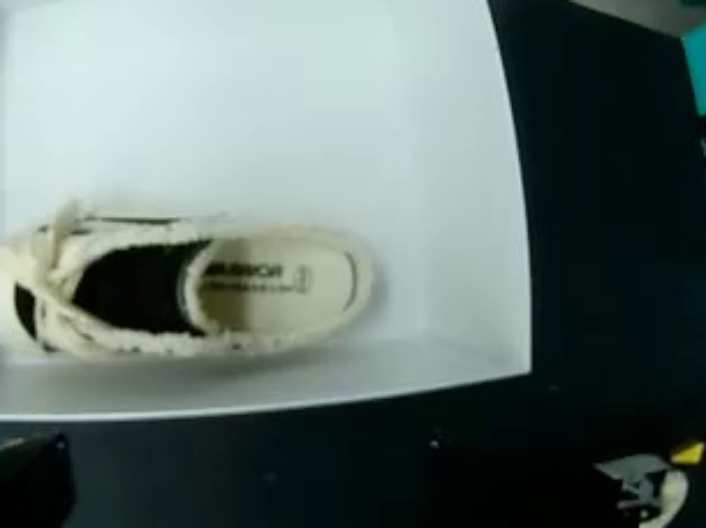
Checking: how far is point (28, 93) from my camera right now?
That's 29.6 cm.
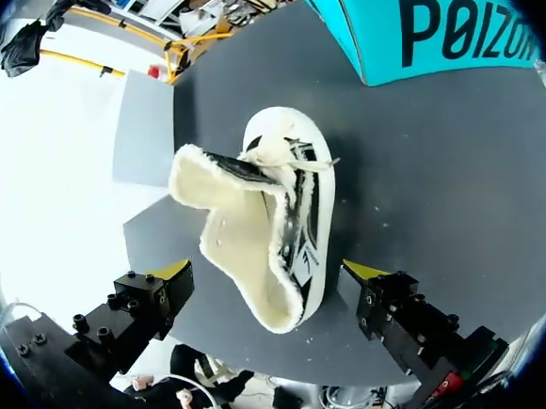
Checking: how far is point (143, 198) from my camera right now?
That's 36.7 cm.
